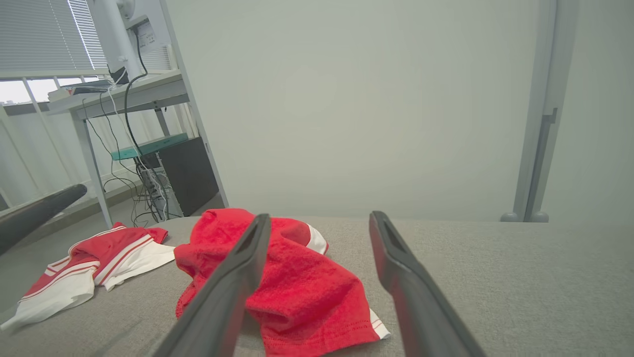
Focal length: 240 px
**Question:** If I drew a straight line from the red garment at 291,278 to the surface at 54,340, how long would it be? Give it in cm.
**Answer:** They're about 33.5 centimeters apart.

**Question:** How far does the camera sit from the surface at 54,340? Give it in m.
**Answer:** Its depth is about 0.294 meters.

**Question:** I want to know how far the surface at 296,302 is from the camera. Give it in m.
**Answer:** Roughly 0.219 meters.

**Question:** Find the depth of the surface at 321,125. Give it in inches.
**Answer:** Its depth is about 28.0 inches.

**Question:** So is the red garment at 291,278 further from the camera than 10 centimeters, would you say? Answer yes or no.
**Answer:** yes

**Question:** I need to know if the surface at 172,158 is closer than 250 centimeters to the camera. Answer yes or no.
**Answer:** yes

